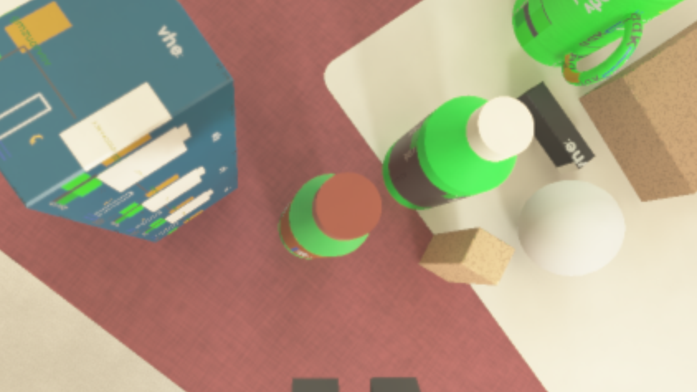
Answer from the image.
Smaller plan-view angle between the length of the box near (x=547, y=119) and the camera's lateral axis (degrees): 53
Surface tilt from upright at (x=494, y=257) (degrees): 90
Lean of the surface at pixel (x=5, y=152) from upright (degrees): 90
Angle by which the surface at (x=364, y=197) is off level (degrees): 0
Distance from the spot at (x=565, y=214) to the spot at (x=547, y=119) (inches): 3
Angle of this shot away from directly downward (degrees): 15
